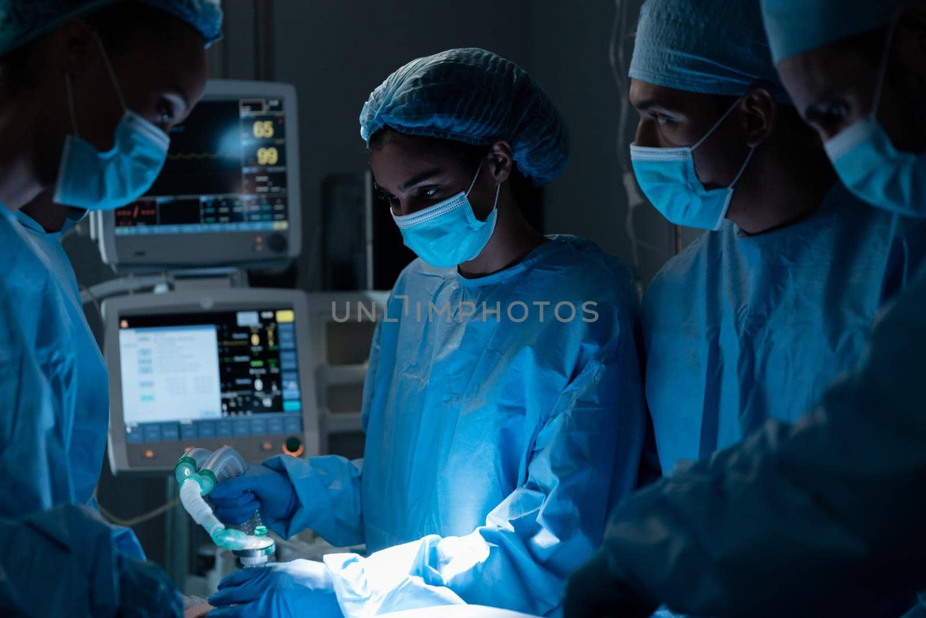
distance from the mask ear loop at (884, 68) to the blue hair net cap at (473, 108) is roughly 1.9 feet
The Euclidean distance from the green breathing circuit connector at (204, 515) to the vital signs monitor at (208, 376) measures 2.3 feet.
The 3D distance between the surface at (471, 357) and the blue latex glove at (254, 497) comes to 1.1 feet.
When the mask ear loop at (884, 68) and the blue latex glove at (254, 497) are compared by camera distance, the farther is the blue latex glove.
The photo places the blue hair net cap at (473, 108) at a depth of 5.0 feet.
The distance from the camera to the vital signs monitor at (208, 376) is 6.7 feet.
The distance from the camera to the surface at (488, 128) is 5.0 feet.
